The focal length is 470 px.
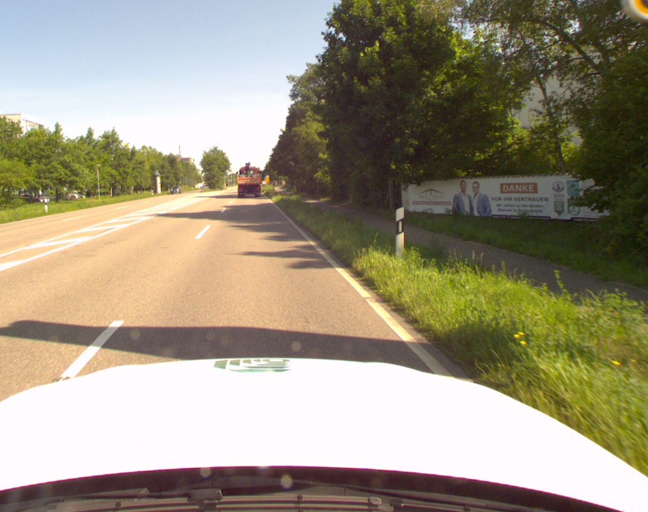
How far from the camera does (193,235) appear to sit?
1326 centimetres

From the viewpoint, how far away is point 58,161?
169 ft

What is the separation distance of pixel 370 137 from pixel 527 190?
6.13 m

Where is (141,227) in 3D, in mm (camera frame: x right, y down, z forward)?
(-6563, -941, 15946)

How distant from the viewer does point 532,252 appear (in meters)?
10.6

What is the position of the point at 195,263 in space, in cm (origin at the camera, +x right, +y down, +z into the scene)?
(-249, 15, 873)

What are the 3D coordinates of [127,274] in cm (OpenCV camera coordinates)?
(-332, 33, 756)

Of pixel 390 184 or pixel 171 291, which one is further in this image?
pixel 390 184

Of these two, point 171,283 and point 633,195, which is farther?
point 633,195

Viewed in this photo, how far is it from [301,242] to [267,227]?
426cm

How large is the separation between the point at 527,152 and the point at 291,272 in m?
14.2

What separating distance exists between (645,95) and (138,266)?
8.89 meters

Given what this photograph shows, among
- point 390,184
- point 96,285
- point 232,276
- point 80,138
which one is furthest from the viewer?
point 80,138

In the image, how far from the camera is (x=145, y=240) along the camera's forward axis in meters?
12.3

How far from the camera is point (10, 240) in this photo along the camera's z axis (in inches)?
511

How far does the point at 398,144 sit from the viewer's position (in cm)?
1879

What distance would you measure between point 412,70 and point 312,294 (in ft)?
42.7

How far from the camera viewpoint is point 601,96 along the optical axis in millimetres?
9736

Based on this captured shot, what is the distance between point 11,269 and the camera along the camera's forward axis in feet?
26.3

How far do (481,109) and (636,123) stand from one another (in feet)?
29.8

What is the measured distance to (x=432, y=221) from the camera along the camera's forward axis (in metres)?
16.5

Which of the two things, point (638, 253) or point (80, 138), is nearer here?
point (638, 253)

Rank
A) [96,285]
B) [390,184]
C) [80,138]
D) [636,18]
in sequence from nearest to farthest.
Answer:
[636,18] < [96,285] < [390,184] < [80,138]
